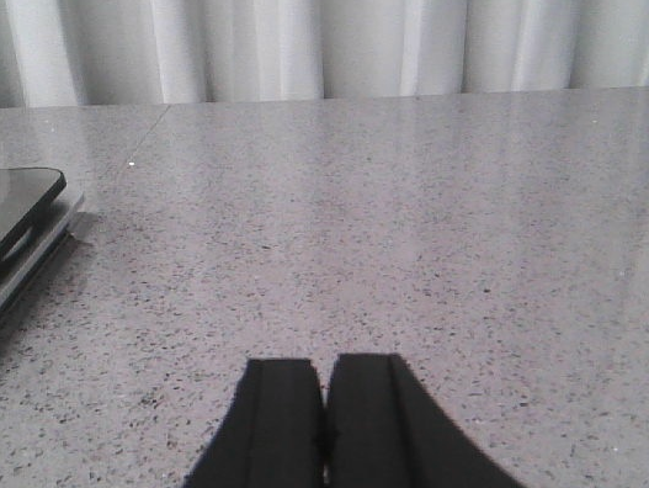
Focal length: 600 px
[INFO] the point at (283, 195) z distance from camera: 0.43 meters
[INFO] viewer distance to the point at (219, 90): 0.70 meters
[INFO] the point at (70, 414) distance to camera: 0.23 meters
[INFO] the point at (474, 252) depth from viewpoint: 0.35 meters
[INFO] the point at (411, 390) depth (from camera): 0.10 meters
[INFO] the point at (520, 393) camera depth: 0.24 meters
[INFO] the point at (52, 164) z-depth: 0.50 meters
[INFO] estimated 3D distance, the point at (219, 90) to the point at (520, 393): 0.55 meters
